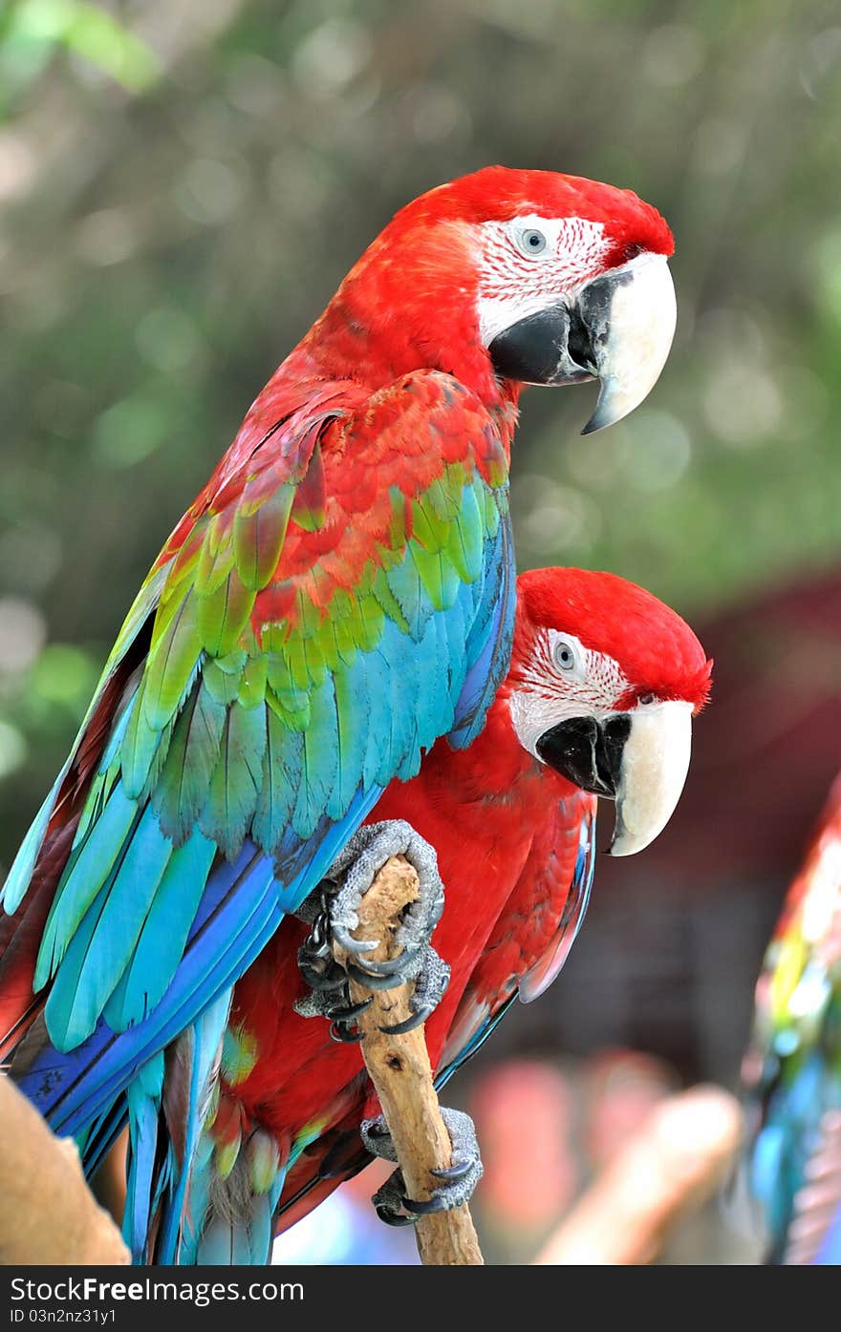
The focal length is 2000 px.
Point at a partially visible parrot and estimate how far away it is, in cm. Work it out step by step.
Pixel: (485, 931)
Edge pixels: (182, 1261), (672, 612)
Size in pixels = √((672 − 182)² + (1261 − 612)²) = 813 px
Actual size ≈ 37.8 cm
Distance from the camera = focal length × actual size ÷ size in pixels = 2000 × 37.8 ÷ 813 = 93.0 cm
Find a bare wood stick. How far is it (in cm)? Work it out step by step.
Pixel: (408, 1075)
Edge pixels: (380, 872), (444, 1263)
Size in pixels = √((444 − 380)² + (1263 − 872)²) = 396 px
Actual size ≈ 17.3 cm
Distance from the camera = focal length × actual size ÷ size in pixels = 2000 × 17.3 ÷ 396 = 87.4 cm
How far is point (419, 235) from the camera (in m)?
0.933
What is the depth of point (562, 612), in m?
0.928
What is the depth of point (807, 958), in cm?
133.1
